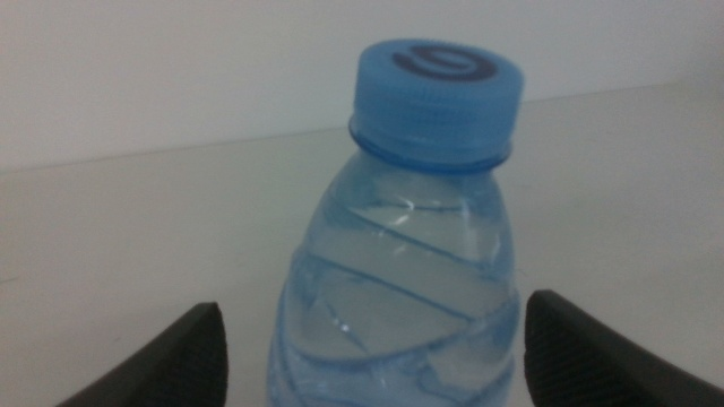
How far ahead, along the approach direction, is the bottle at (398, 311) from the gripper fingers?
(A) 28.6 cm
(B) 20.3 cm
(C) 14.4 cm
C

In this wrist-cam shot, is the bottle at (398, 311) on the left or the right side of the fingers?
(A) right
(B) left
A

